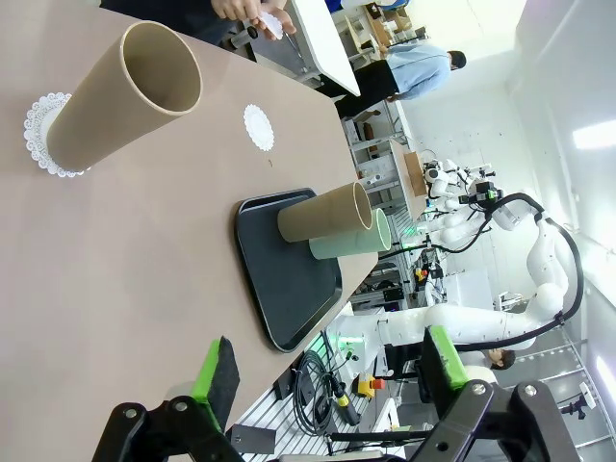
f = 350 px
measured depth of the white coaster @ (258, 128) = 0.654 m
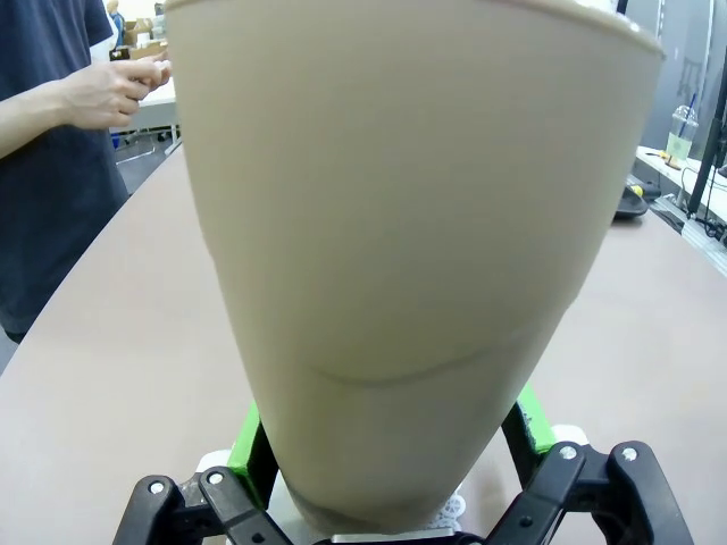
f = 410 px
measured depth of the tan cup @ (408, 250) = 0.049 m
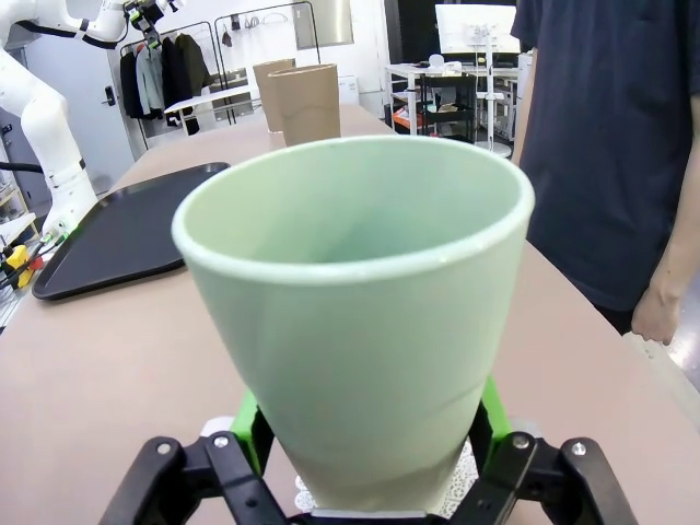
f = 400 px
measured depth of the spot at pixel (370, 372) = 0.066 m
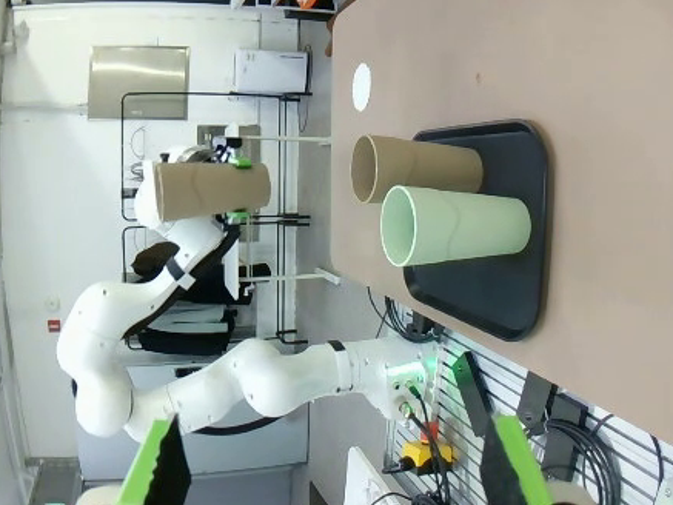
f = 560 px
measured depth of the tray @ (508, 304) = 0.659 m
